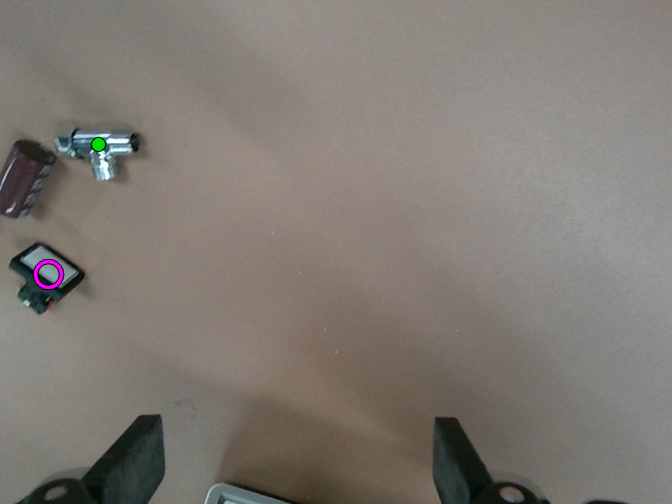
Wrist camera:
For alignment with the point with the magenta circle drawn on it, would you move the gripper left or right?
left

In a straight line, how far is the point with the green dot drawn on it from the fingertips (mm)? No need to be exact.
290

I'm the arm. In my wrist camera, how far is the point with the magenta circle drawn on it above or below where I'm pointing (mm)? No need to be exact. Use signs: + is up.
+38

